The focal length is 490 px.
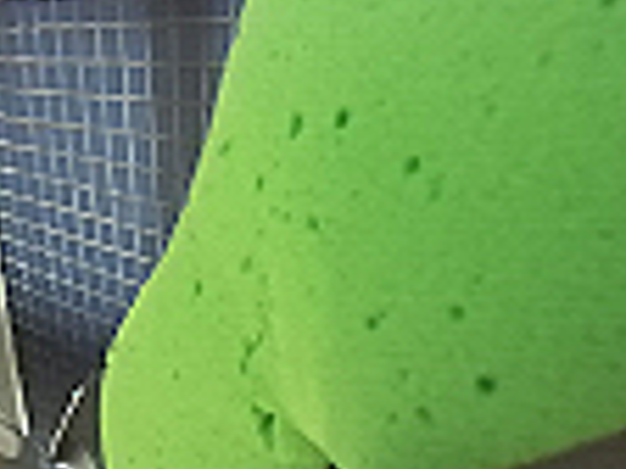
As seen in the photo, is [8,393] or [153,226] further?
[8,393]

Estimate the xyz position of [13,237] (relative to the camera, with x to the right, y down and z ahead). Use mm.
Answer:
(-613, 6, 962)

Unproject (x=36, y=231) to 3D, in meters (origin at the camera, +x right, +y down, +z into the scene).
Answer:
(-0.539, -0.006, 0.917)

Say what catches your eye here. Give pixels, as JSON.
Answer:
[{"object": "sponge", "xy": [472, 214]}]

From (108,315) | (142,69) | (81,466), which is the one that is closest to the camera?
(81,466)

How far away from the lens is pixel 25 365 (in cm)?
109.5

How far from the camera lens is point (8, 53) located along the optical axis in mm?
820

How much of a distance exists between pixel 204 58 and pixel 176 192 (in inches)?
7.74

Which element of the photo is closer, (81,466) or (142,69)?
(81,466)

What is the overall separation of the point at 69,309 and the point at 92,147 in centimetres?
35.3

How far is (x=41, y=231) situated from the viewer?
2.980 feet

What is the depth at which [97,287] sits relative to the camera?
869 mm

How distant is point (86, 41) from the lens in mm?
719

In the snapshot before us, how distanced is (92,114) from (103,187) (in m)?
0.12

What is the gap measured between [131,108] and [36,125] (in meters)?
0.25

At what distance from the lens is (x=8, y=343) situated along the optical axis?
1073mm

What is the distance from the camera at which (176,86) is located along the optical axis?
0.66 m

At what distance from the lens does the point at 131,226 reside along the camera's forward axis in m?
0.78
